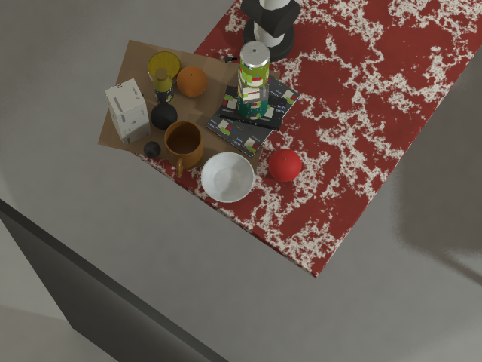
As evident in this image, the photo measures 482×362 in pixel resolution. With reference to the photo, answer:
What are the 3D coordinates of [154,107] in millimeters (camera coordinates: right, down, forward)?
(-212, -180, 2700)

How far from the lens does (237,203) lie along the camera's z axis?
2675mm

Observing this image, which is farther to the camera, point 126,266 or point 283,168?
point 126,266

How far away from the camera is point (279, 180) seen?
2669mm

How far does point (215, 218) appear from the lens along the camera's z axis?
11.551 ft

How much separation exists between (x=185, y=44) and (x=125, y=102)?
121.2 centimetres

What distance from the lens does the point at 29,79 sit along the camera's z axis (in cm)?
368.1

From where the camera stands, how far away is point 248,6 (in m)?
2.640

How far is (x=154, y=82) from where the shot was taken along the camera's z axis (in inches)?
105.02

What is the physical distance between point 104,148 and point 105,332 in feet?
2.812

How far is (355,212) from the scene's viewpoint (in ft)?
8.755

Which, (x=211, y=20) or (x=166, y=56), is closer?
(x=166, y=56)

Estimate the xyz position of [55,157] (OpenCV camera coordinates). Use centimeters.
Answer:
(-60.5, -7.5, 358.7)

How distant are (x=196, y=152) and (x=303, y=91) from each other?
34.3 centimetres

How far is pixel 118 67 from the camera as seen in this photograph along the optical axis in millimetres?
3697

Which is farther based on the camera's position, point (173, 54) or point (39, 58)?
point (39, 58)

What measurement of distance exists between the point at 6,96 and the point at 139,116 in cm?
118.9
